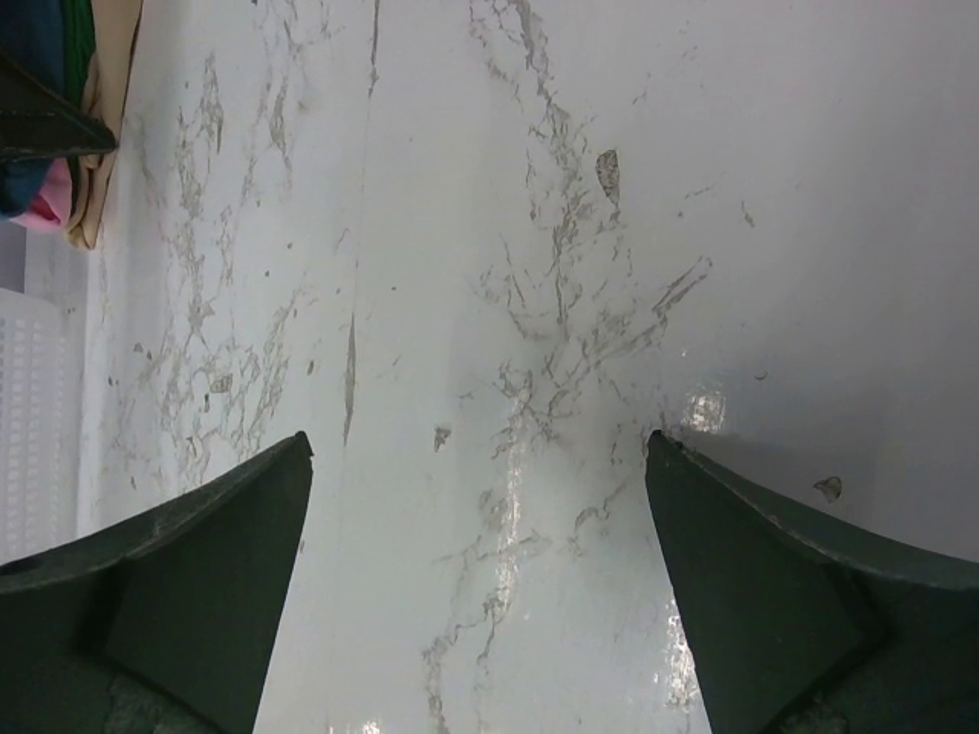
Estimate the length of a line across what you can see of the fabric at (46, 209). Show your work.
Physical size ~ 4.8 cm
Edge pixels: (33, 229), (69, 178)
Size in the image = sqrt((69 - 33)**2 + (229 - 178)**2) = 62 px
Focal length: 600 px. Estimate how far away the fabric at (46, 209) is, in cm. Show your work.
Depth = focal length * physical size / size in the image = 600 * 4.8 / 62 = 46.5 cm
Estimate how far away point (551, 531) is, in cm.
17.5
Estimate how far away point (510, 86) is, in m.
0.188
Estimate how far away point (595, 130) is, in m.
0.167
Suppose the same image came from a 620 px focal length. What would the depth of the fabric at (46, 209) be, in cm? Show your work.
Depth = focal length * physical size / size in the image = 620 * 4.8 / 62 = 48.0 cm
